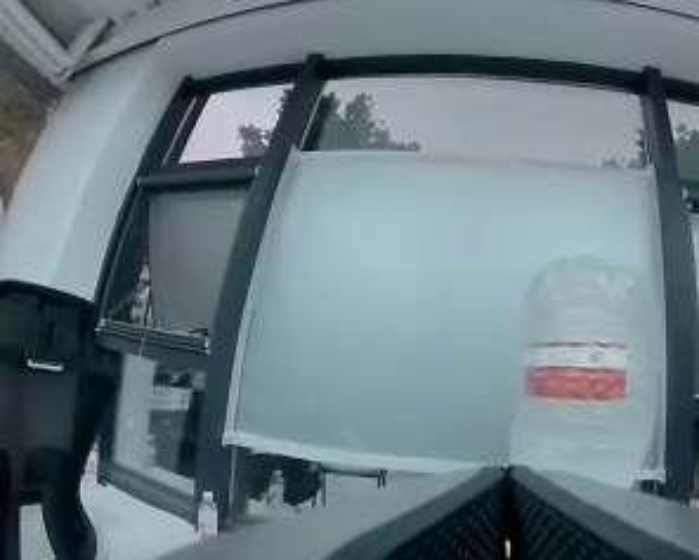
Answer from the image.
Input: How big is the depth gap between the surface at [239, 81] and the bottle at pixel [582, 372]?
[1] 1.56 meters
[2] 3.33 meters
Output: [1]
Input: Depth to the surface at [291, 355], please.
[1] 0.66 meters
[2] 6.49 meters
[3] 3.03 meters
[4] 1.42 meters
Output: [4]
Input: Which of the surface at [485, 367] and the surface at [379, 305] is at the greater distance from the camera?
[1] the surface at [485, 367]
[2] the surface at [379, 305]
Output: [2]
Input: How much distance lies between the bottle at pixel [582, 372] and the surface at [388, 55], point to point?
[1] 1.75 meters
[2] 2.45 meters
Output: [1]
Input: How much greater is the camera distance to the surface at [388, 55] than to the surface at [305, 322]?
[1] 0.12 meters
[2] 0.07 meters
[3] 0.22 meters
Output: [3]
